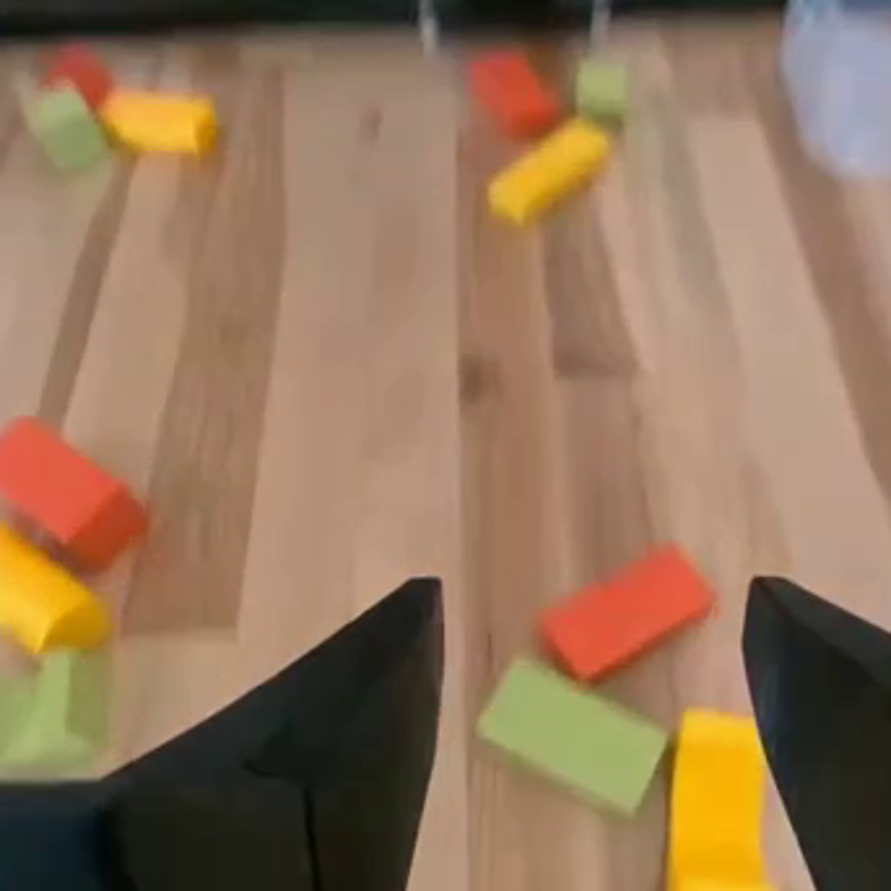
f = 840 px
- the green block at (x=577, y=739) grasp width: 0.032 meters
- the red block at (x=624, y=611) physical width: 0.029 meters
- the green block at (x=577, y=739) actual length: 0.061 meters
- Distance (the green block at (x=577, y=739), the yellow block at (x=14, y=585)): 0.212 meters
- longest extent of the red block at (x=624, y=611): 0.062 meters
